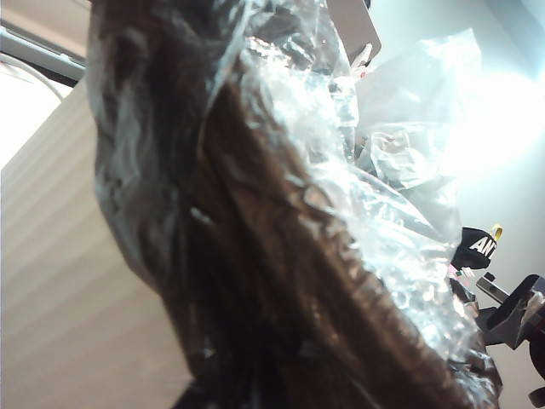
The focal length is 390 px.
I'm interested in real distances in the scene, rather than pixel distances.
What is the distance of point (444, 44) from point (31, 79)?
40.5cm

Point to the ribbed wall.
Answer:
[69, 281]

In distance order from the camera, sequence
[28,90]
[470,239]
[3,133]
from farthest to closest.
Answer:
[470,239]
[28,90]
[3,133]

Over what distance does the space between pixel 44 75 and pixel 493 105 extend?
5.148m

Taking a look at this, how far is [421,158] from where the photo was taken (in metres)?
0.204

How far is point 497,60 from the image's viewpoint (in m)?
4.610

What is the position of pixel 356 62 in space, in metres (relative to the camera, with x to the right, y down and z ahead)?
(0.176, -0.329, 0.892)

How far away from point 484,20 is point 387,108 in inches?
217.29

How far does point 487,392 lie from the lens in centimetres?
16.2

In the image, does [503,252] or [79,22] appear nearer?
[79,22]

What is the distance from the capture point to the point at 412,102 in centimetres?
19.5

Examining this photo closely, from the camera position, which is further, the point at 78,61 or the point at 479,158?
the point at 479,158

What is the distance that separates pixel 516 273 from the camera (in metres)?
4.523

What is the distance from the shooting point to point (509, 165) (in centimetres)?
456.0

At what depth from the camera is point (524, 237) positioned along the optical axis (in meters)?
4.497

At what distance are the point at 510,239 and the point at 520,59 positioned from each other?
6.948 ft

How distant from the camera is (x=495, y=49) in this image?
462.3 centimetres

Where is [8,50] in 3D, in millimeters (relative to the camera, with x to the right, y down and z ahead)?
(-277, -158, 394)
